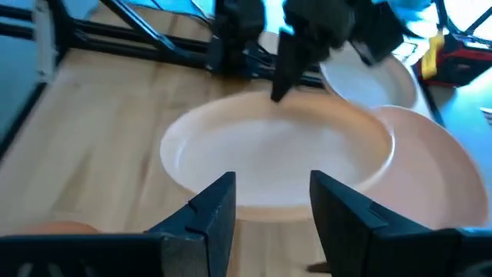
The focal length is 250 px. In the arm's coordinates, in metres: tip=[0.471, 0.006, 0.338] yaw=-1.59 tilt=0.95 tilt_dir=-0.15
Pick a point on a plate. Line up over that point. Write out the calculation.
Plate: pixel (269, 141)
Where the gripper would land: (218, 267)
Gap right in the picture: about 0.033 m
Gap up in the picture: about 0.104 m
Picture right, in the arm's axes = (cos(yaw), sin(yaw)) = (cos(-1.59), sin(-1.59)) = (-0.019, -1.000)
Picture up, in the arm's axes = (-sin(yaw), cos(yaw)) = (1.000, -0.019)
Move = gap right * picture right + gap up * picture up = 0.033 * (-0.019, -1.000) + 0.104 * (1.000, -0.019) = (0.103, -0.035) m
Target = tip + move = (0.471, 0.006) + (0.103, -0.035) = (0.574, -0.029) m
Length of the move = sqrt(0.103^2 + (-0.035)^2) = 0.109 m
Lined up before moving (within 0.02 m)? 0.109 >= 0.02, so no
